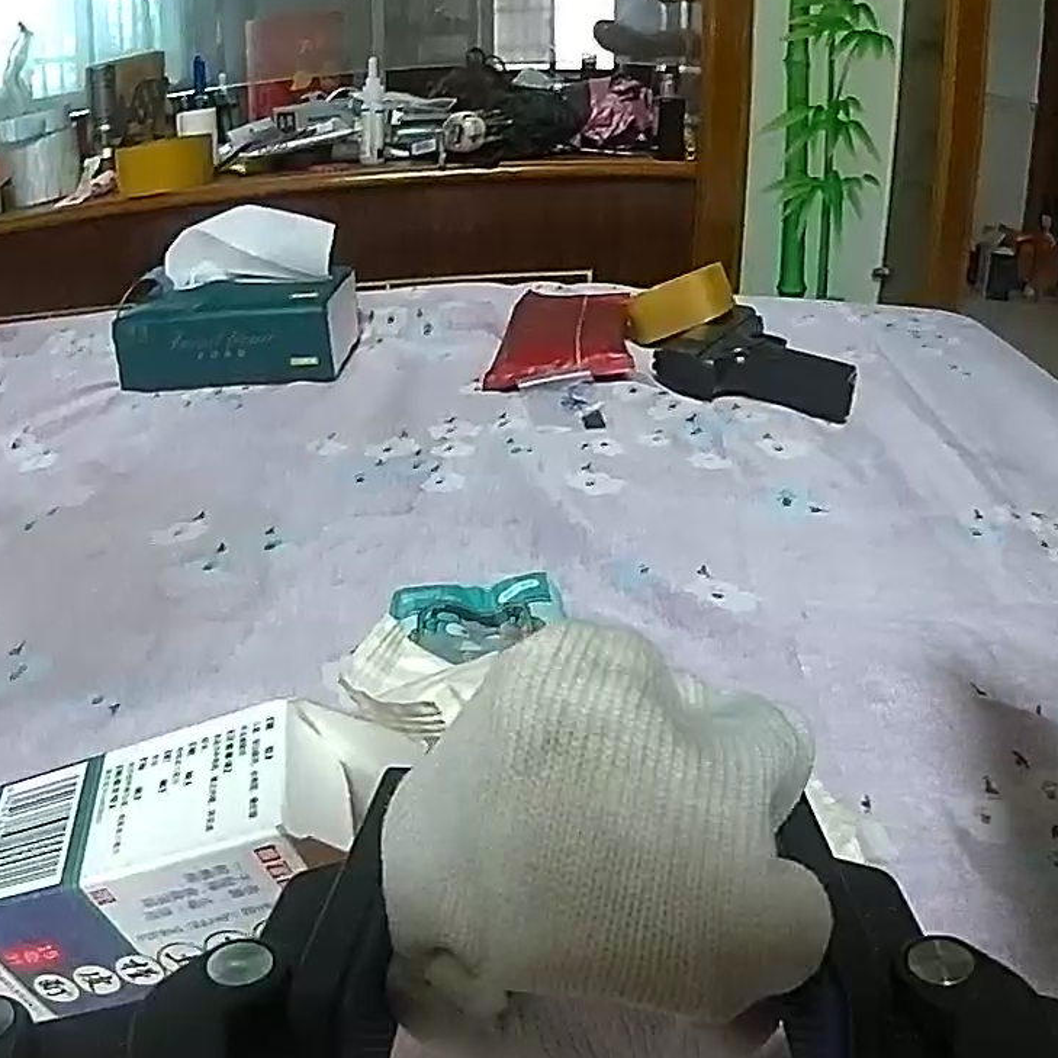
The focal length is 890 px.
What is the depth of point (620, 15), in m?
0.872
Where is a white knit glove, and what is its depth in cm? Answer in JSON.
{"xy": [592, 901], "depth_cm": 7.8}
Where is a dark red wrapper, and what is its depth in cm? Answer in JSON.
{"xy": [560, 338], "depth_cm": 53.3}
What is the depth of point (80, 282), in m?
0.811
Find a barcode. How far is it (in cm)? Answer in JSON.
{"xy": [35, 816], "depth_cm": 13.3}
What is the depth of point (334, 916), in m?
0.082
